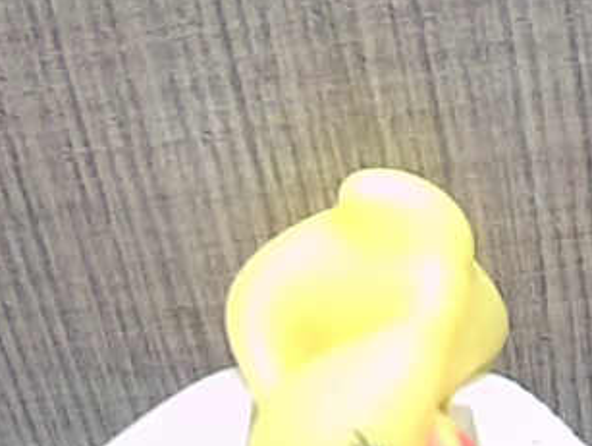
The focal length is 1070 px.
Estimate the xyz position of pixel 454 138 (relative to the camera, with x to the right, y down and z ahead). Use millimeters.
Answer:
(14, -7, 91)

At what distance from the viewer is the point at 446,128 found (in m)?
0.091

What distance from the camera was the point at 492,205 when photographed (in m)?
0.093

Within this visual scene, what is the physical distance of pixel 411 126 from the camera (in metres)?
0.091

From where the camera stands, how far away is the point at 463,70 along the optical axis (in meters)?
0.088

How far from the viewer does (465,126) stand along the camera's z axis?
0.297ft

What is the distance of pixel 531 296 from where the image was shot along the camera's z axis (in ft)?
0.318

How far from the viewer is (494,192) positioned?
9.3 cm

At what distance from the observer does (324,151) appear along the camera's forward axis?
0.092 m

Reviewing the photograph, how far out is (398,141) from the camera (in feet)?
0.300

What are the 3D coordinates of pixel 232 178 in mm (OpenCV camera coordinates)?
(-6, -4, 93)
